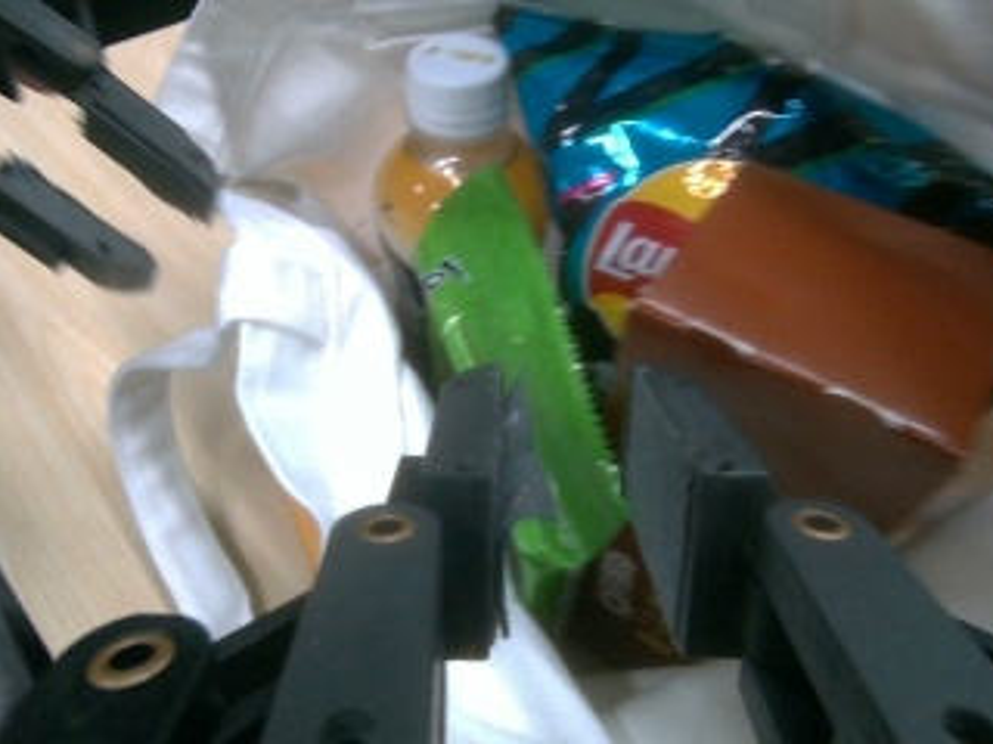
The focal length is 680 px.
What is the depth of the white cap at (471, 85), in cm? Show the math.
Real size ≈ 2.8 cm
Endpoints: (408, 85), (507, 85)
Apparent size = 507 − 408 = 99 px
Distance = focal length × real size ÷ apparent size = 680 × 2.8 ÷ 99 = 19.2 cm
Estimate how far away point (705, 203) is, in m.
0.158
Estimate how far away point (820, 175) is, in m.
0.153
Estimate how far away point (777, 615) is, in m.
0.068
